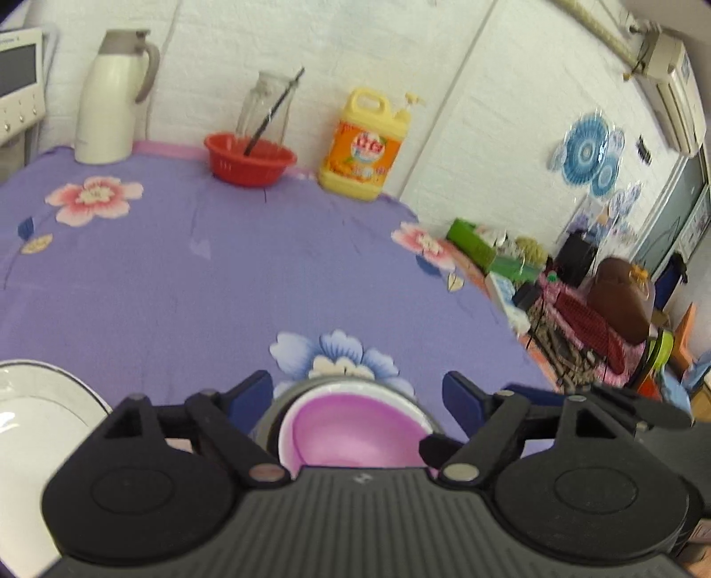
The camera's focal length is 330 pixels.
What depth would a depth sensor at the camera report for pixel (578, 71) (cm)?
Answer: 73.1
Pixel (607, 80) vs pixel (142, 227): is the first one nearer the camera?
Answer: No.
Guess how far pixel (624, 180) is from the lens. Give it in cm.
Answer: 116.6
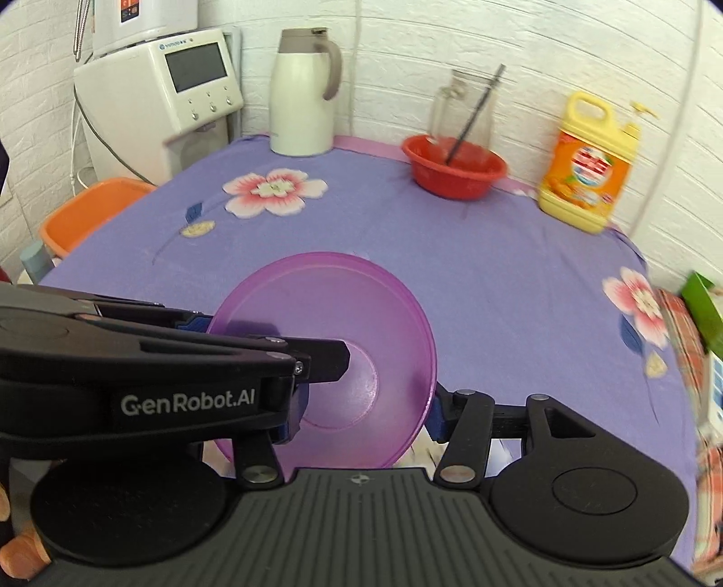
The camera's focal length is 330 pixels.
What depth would a depth sensor at the camera report for pixel (395, 328) (cm)?
Answer: 12.7
Pixel (291, 513) vs pixel (521, 357): is the first one nearer the camera?
Answer: Yes.
Guess how far pixel (420, 96) is from the lens. Give it in cm.
Answer: 56.9
